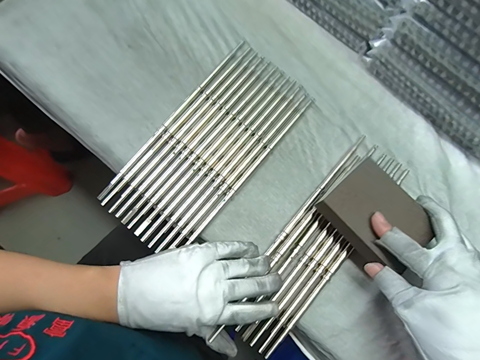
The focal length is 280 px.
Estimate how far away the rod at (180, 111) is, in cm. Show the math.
Edges: (245, 43), (101, 200)
True span ~ 25.1 cm
Apparent span = sqrt((245 - 101)**2 + (200 - 43)**2) = 213 px
Distance = focal length * true span / apparent span = 280 * 25.1 / 213 = 33.0 cm
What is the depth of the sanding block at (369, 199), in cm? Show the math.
Edges: (328, 193), (405, 270)
True span ~ 10.4 cm
Apparent span = sqrt((405 - 328)**2 + (270 - 193)**2) = 109 px
Distance = focal length * true span / apparent span = 280 * 10.4 / 109 = 26.7 cm
